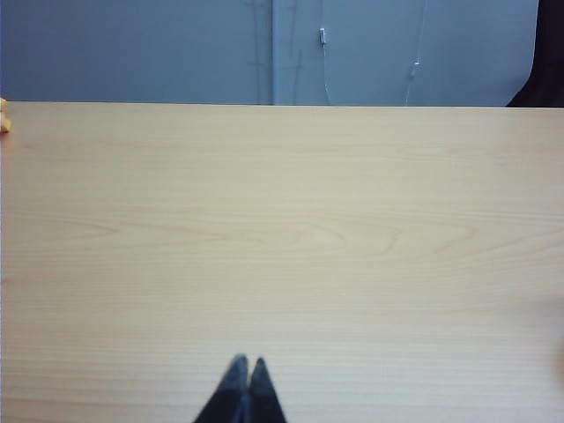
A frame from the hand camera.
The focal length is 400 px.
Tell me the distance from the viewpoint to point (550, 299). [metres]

about 0.31 m

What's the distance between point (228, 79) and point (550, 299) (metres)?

about 1.77 m

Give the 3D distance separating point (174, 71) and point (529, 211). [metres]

about 1.74 m

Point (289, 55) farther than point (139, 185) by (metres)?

about 1.36 m

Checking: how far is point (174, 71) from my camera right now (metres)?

about 1.84 m

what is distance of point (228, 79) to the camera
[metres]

about 1.87 m

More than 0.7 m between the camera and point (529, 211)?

no

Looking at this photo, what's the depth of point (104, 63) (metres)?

about 1.81 m

